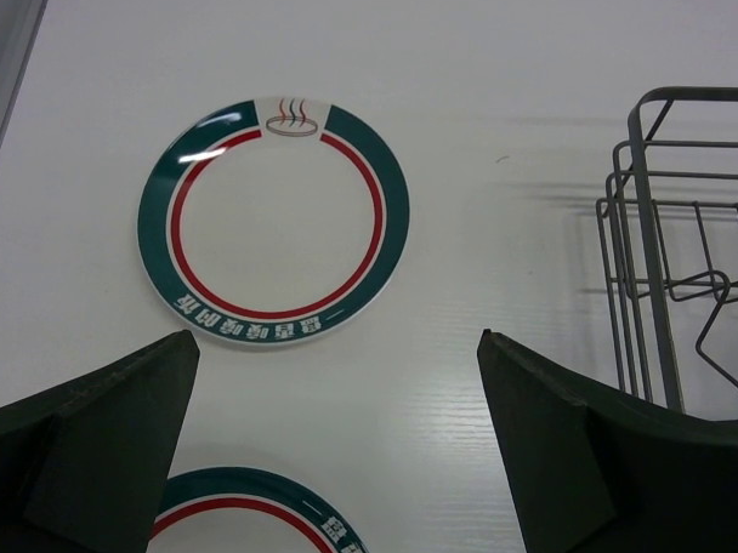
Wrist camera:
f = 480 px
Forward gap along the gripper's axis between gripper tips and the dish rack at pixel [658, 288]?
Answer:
approx. 6.9 centimetres
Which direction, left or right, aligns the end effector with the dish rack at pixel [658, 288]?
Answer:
right
